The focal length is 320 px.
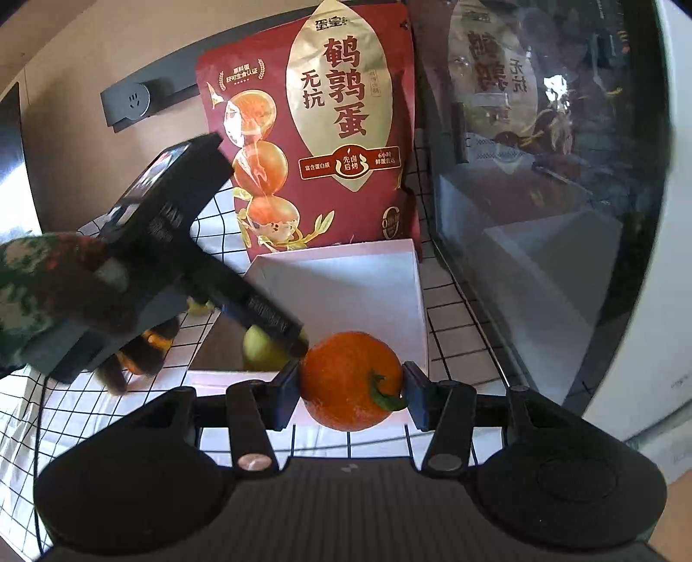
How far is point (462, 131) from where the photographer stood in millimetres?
247

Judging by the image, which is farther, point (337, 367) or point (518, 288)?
point (518, 288)

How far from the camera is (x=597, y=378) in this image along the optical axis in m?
0.108

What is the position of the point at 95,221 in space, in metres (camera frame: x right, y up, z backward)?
(-0.504, 0.144, -0.479)

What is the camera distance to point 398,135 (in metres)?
0.331

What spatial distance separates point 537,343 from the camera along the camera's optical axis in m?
0.173

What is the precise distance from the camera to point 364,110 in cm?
31.5

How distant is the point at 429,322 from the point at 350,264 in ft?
0.375

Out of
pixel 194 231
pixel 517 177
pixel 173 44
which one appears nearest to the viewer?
pixel 517 177

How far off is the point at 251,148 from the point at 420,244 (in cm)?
24.9

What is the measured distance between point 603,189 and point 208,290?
216mm

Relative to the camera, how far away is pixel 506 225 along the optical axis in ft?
0.666

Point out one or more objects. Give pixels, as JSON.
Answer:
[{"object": "camouflage glove", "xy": [48, 294]}]

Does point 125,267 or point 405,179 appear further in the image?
point 405,179

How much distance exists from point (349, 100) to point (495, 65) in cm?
19.8

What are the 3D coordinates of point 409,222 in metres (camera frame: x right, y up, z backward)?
(0.074, 0.090, -0.395)

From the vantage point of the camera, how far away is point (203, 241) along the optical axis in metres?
0.486

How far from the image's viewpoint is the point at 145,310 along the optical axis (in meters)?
0.172
